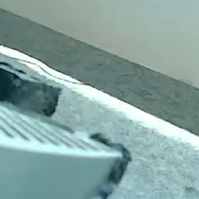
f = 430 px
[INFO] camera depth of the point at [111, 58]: 53.4 cm
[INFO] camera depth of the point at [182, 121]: 43.0 cm
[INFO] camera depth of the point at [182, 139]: 40.1 cm
